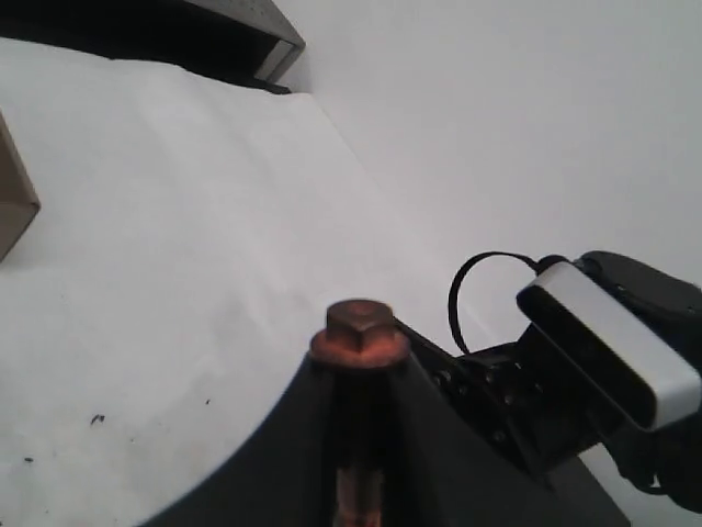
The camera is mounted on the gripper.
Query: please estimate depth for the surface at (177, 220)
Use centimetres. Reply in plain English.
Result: Roughly 42.8 cm from the viewpoint.
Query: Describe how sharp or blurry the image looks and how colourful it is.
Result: The image is slightly soft and mostly grey, with muted colours.
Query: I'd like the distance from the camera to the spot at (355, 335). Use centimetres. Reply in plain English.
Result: About 9.8 cm.
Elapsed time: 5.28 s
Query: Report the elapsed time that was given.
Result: The elapsed time is 5.28 s.
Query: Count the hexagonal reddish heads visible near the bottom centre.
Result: Just one
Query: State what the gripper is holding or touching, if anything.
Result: It appears to be holding a reddish-brown bolt with a hexagonal head.
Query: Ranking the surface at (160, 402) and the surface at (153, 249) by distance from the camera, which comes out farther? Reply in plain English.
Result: The surface at (153, 249), by depth.
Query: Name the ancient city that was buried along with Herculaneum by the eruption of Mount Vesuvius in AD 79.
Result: Pompeii
